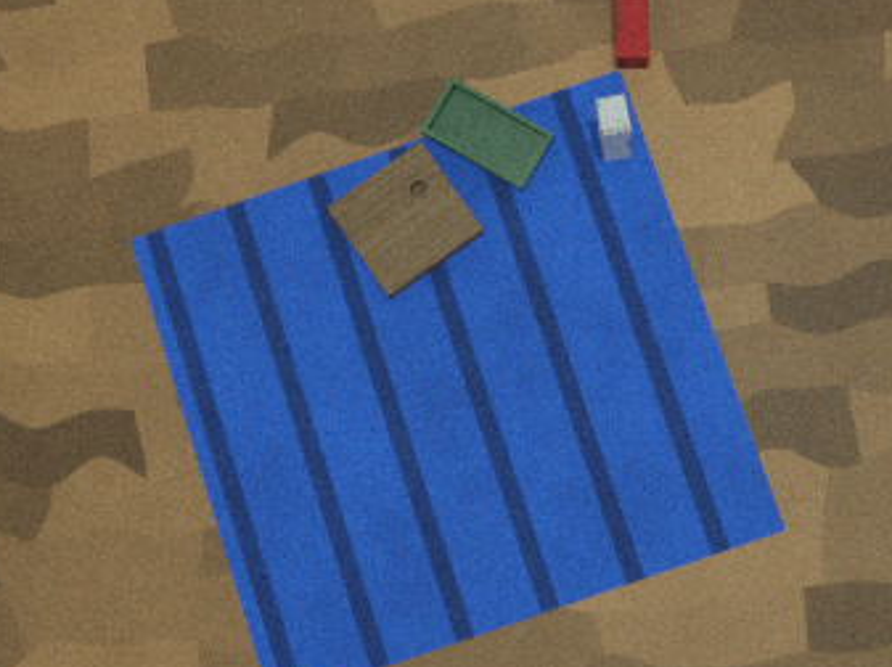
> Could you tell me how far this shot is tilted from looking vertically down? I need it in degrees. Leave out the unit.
8
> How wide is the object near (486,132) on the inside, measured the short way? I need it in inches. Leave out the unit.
1.3
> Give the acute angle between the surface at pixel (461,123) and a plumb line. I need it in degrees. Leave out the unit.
90
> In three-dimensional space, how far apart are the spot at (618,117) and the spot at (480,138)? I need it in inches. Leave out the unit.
4.5
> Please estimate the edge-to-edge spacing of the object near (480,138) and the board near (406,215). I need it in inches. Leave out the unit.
0.2
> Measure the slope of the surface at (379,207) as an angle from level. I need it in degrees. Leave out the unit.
0
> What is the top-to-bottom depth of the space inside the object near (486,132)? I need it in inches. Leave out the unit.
0.4
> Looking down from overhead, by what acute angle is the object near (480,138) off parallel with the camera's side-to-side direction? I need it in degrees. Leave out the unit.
31
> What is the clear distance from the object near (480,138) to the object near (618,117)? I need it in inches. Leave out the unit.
1.1
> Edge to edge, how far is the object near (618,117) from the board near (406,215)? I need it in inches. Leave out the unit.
3.4
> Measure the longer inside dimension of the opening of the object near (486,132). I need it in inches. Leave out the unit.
2.6
